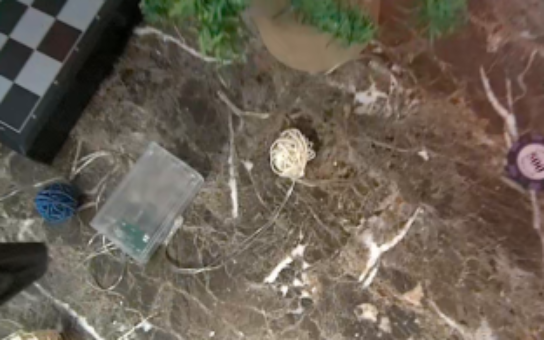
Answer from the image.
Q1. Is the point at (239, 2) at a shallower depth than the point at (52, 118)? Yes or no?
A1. Yes.

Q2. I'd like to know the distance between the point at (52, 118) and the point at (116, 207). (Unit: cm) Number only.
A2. 9.4

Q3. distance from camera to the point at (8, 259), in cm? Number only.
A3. 14.0

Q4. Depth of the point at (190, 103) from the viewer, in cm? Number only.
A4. 36.5

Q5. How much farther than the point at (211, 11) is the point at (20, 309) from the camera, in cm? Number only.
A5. 11.7

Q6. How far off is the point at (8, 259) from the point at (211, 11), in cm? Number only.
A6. 14.6

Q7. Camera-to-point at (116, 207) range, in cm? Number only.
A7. 33.6

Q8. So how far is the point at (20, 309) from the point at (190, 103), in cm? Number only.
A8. 20.6

